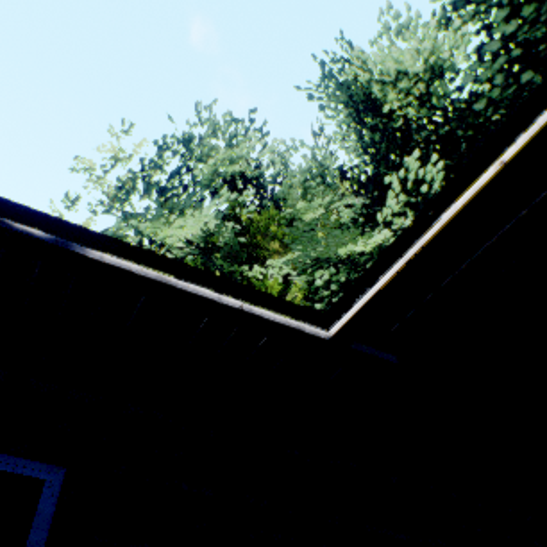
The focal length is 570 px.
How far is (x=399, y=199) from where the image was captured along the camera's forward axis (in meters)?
11.7

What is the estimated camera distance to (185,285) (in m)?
3.74

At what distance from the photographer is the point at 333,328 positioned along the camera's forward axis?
406cm

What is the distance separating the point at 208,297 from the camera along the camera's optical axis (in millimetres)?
3769

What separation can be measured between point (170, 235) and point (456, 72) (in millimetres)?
9863

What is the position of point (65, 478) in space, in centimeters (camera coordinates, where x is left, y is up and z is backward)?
(140, -137, -383)

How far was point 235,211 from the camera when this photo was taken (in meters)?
18.0

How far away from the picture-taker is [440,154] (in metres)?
13.5

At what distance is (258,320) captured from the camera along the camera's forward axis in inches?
155

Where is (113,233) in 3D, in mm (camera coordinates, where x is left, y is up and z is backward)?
(5124, 1333, -18350)

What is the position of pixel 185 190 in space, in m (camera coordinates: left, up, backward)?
(3.50, 3.35, -22.71)

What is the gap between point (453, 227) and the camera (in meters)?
3.28

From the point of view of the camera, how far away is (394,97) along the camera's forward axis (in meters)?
13.8
